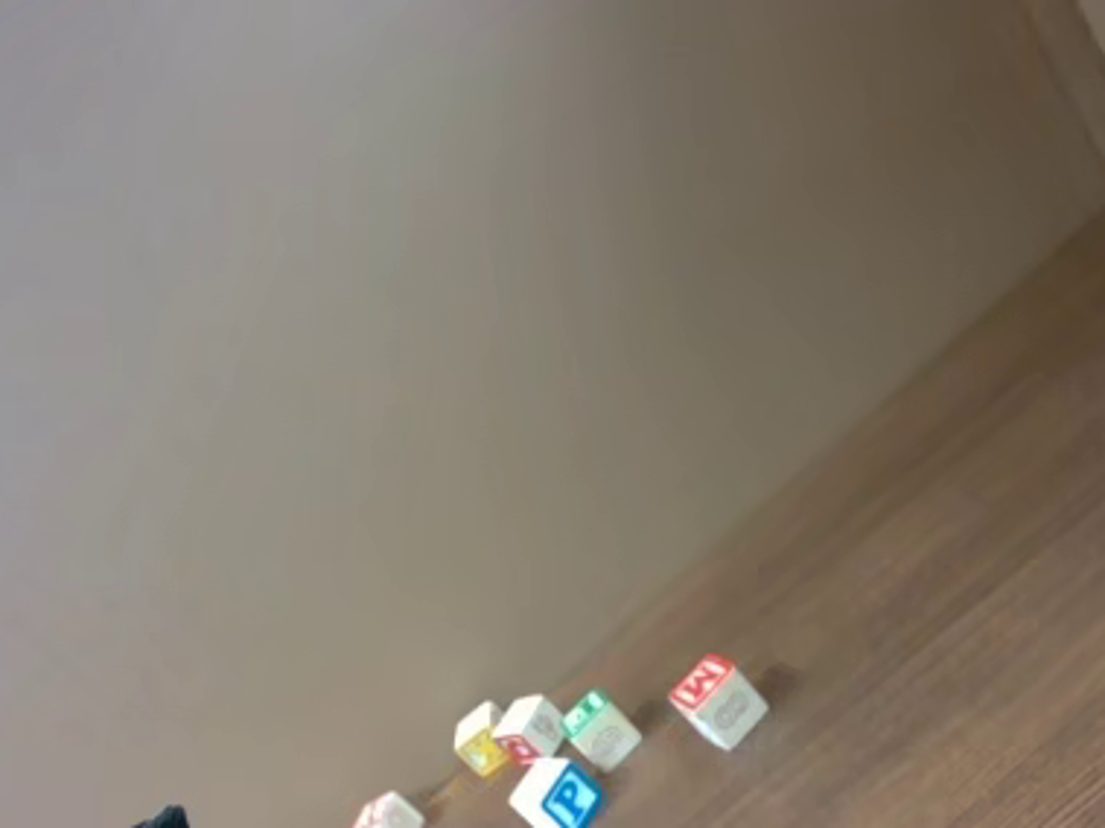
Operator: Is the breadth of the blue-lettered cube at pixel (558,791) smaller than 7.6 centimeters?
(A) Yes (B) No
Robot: (A)
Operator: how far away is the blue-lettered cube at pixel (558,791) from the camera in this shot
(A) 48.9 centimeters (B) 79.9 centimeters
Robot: (A)
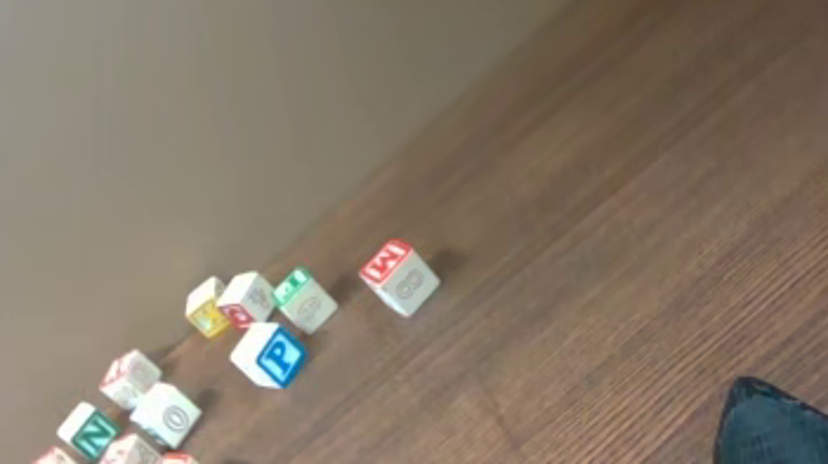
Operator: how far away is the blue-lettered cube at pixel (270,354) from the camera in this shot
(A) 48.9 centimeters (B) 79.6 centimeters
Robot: (A)
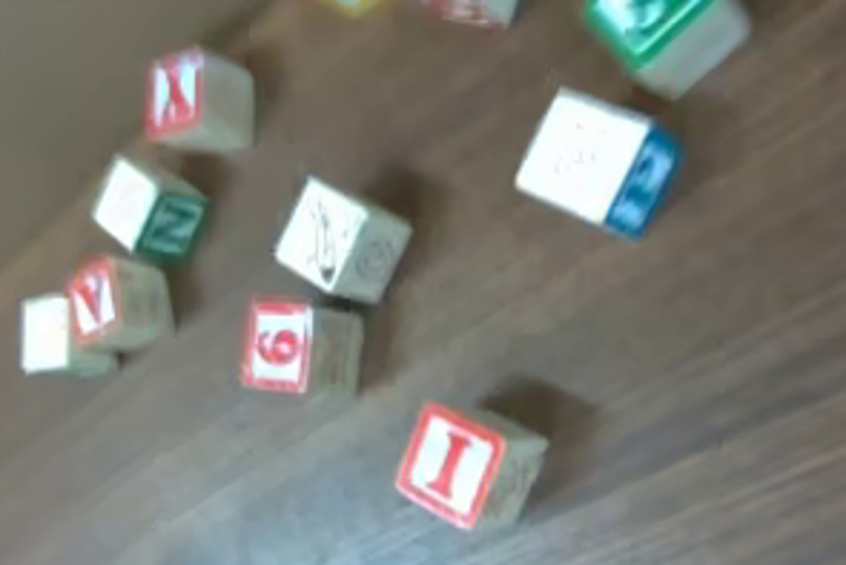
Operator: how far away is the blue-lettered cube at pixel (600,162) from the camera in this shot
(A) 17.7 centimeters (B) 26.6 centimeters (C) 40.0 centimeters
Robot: (B)
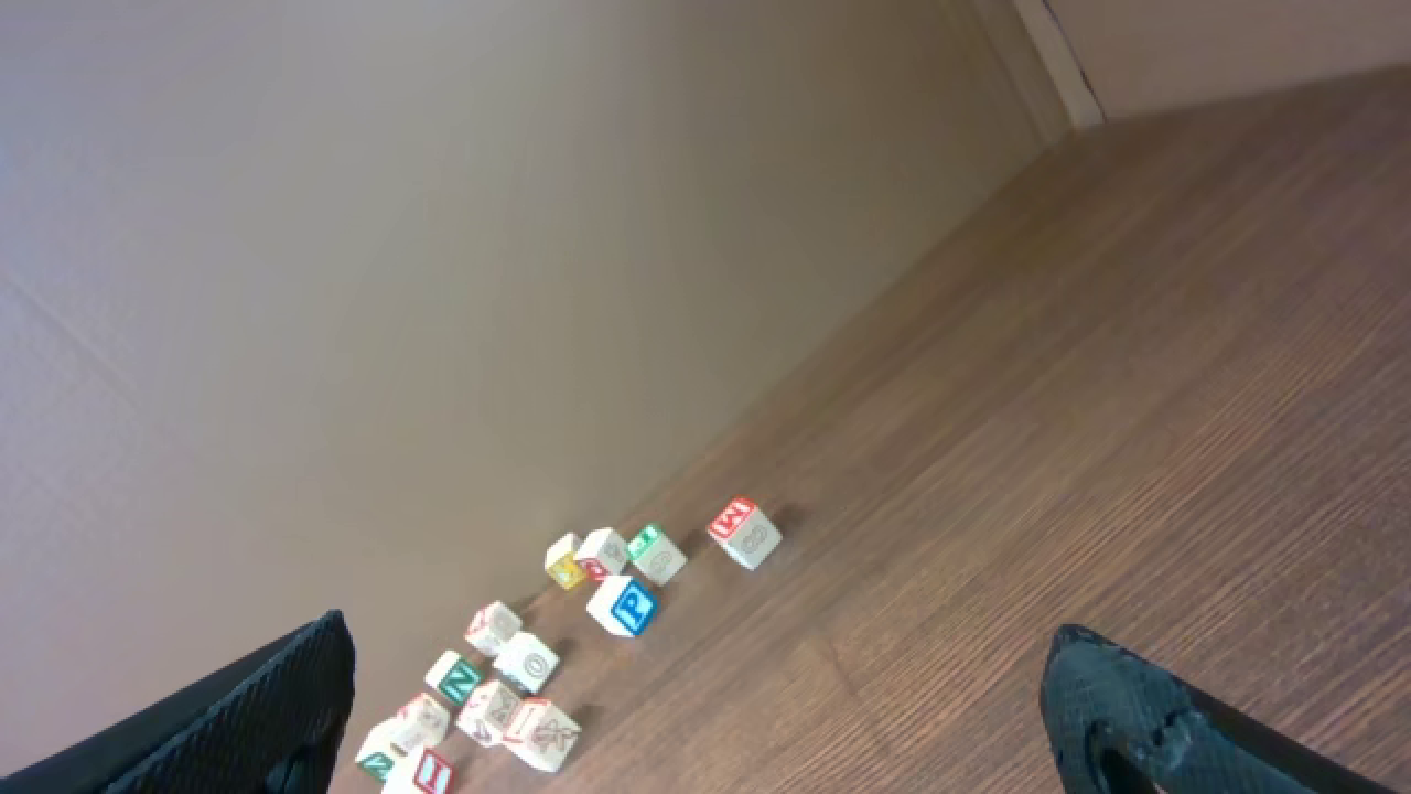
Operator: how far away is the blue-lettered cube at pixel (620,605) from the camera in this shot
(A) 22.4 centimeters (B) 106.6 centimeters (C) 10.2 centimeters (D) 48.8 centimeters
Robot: (D)
